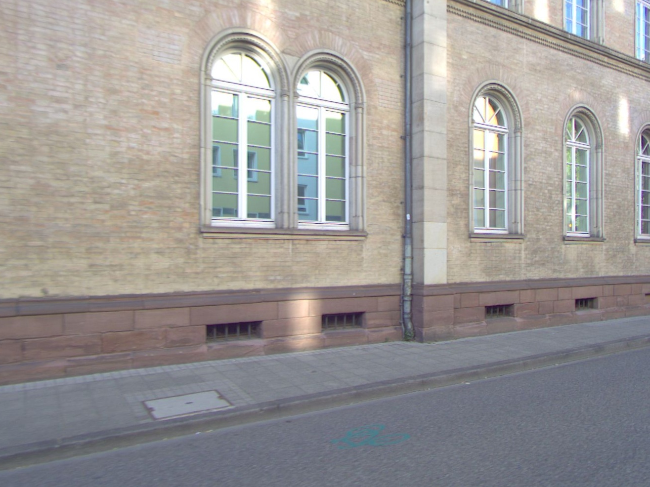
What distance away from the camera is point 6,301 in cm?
549

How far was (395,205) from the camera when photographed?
8.52 metres

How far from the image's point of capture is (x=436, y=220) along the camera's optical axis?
851 centimetres

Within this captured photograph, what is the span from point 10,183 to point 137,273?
1714 mm

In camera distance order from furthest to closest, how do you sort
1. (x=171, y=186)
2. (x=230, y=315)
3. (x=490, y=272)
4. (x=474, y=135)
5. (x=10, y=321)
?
(x=474, y=135), (x=490, y=272), (x=230, y=315), (x=171, y=186), (x=10, y=321)

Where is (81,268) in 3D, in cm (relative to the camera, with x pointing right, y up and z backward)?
(-299, -30, -595)

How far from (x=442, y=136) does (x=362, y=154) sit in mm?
1582

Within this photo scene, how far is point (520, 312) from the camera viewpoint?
379 inches

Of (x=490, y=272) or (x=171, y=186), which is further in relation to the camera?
(x=490, y=272)

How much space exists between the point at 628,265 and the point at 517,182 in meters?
4.54

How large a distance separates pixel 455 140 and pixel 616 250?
18.9 feet

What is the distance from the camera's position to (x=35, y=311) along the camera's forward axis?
561 centimetres

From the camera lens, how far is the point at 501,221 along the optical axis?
9900 millimetres

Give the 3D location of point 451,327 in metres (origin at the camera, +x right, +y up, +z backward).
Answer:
(2.24, -1.43, -8.60)

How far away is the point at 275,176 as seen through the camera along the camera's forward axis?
24.6 feet

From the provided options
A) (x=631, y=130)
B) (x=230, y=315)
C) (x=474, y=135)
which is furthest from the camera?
(x=631, y=130)

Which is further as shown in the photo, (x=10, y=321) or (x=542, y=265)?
(x=542, y=265)

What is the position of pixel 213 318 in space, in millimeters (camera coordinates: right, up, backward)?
(-1610, -1034, -6988)

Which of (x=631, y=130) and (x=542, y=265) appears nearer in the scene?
(x=542, y=265)

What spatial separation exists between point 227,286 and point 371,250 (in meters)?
2.62

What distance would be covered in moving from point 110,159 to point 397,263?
4850 millimetres

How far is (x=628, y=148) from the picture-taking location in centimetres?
1197

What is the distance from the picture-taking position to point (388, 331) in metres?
8.28
